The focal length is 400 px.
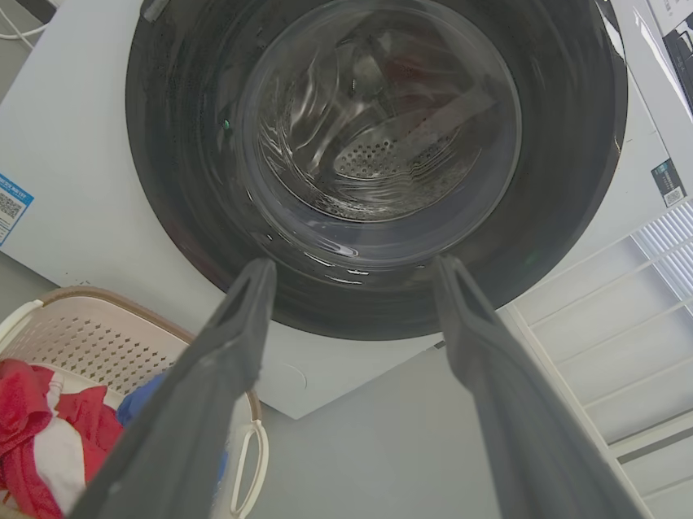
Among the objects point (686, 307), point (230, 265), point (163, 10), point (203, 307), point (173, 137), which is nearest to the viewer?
point (163, 10)

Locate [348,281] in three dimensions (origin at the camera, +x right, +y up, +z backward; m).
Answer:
(0.002, -0.029, -0.510)

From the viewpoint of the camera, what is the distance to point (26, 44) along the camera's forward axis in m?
0.795

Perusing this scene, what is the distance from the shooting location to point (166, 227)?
456mm

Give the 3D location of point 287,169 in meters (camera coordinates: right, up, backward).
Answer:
(-0.072, 0.108, -0.482)

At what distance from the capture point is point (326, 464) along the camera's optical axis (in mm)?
790

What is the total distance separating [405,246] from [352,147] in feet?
0.489

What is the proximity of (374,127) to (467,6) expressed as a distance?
15.8 cm

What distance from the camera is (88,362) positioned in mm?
520

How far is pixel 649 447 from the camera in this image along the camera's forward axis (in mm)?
1565

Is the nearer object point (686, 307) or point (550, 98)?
point (550, 98)

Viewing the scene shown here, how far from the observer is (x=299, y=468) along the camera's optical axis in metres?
0.734

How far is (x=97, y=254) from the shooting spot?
1.718ft

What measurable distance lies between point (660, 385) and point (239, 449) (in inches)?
71.35

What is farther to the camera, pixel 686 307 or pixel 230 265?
pixel 686 307

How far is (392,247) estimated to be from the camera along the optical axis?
1.758 feet

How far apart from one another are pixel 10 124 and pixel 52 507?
1.256 ft

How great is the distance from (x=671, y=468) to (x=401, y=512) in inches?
54.84

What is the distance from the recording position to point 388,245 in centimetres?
53.8

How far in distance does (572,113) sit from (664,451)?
183.5cm

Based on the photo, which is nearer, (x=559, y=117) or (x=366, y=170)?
(x=559, y=117)

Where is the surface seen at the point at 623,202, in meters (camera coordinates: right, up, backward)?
(0.339, 0.069, -0.463)

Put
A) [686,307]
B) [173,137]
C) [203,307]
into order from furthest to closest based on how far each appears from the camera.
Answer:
1. [686,307]
2. [203,307]
3. [173,137]
